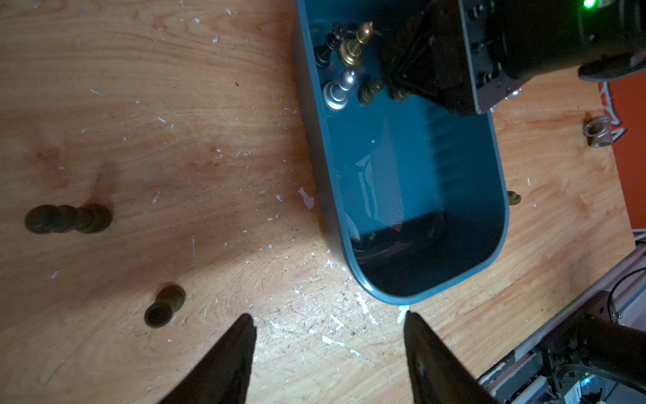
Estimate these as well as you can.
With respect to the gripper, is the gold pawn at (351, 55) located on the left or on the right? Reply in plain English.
In the photo, the gold pawn at (351, 55) is found to the right of the gripper.

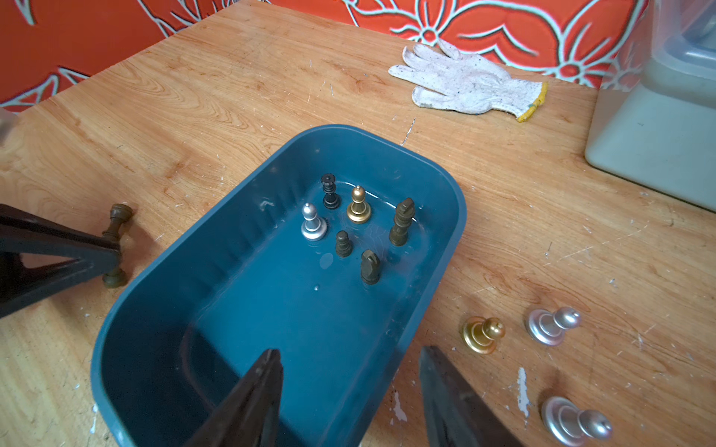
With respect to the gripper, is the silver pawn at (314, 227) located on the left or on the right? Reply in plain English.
In the photo, the silver pawn at (314, 227) is found to the left of the gripper.

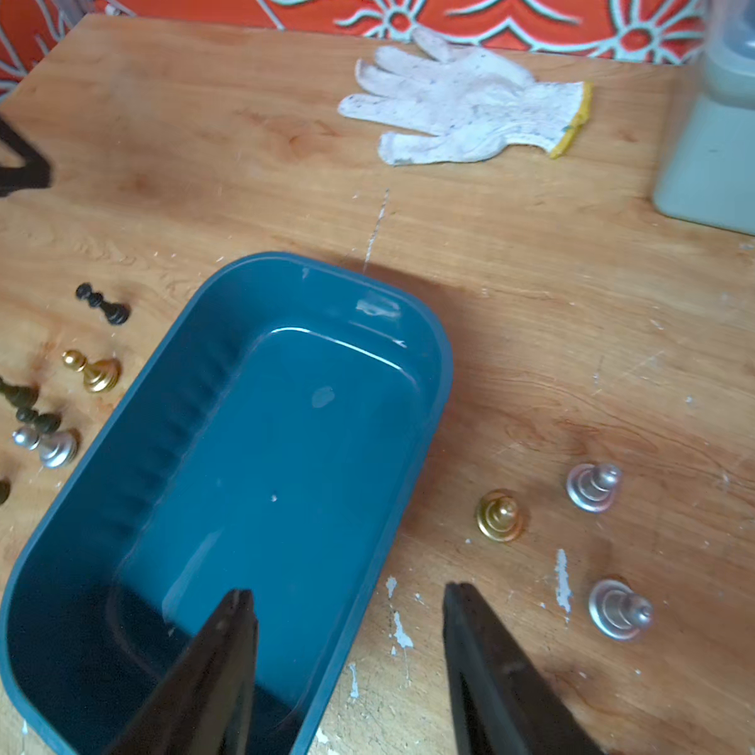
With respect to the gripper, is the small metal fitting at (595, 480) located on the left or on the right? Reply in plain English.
In the photo, the small metal fitting at (595, 480) is found to the right of the gripper.

